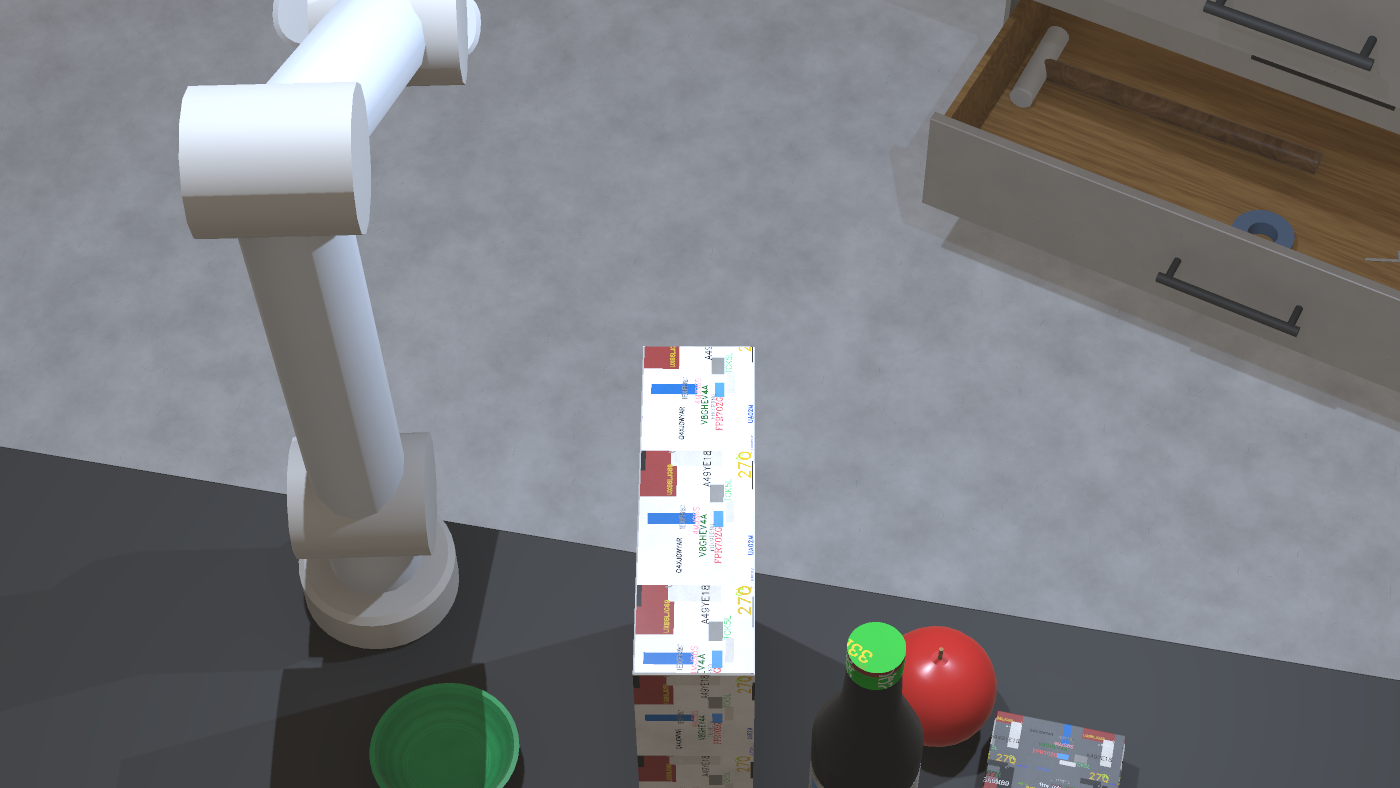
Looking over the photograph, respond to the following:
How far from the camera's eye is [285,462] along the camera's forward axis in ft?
8.628

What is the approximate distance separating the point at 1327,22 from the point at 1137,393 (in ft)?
2.135

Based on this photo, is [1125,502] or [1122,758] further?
[1125,502]

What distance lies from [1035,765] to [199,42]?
74.55 inches

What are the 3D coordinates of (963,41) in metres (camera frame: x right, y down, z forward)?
(0.323, -0.432, 2.997)

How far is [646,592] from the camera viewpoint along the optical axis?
1205 millimetres

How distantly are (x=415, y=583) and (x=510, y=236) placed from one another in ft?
4.452

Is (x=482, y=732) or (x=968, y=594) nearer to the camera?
(x=482, y=732)

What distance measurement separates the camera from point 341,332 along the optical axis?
49.42 inches

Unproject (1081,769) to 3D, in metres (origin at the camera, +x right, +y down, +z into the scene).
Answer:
(0.222, 0.218, 1.420)

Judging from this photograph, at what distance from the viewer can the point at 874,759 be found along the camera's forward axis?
128.4cm

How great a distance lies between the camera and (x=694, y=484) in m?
1.243

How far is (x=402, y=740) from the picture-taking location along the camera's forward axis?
146.0 cm

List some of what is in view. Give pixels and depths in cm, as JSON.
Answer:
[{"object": "box", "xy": [696, 569], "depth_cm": 121.3}, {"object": "bottle", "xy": [868, 719], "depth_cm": 126.6}]

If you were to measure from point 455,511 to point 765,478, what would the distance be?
33.2cm

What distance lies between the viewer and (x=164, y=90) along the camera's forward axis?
295.8cm

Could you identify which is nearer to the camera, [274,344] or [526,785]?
[274,344]

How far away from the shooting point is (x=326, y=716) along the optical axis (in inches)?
58.21
